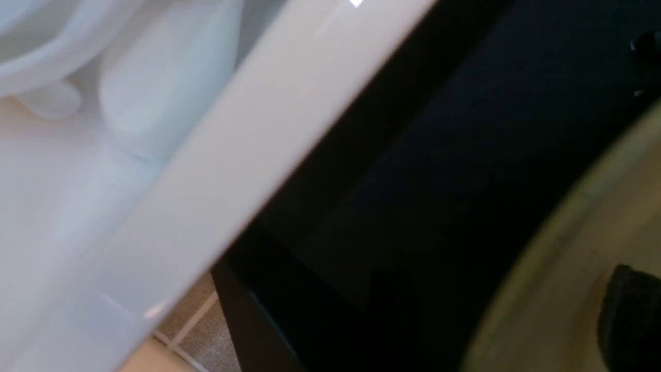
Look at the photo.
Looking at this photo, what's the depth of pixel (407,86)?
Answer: About 14.4 centimeters
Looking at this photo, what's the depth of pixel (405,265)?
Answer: About 15.7 centimeters
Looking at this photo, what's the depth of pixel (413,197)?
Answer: About 15.2 centimeters
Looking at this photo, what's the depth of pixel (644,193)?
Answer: About 10.8 centimeters
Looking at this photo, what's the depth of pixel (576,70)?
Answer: About 13.6 centimeters
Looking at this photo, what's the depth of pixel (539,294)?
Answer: About 11.3 centimeters
